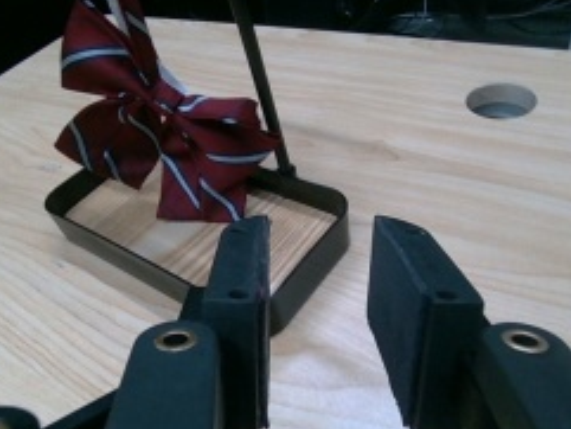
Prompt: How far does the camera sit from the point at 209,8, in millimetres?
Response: 1629mm.

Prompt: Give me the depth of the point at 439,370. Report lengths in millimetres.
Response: 77mm.

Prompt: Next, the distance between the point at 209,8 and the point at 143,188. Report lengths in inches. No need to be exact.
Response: 55in.

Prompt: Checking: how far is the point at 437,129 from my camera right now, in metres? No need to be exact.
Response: 0.38m.

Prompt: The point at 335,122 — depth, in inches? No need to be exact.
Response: 16in.

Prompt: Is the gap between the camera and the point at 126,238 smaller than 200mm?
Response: No.

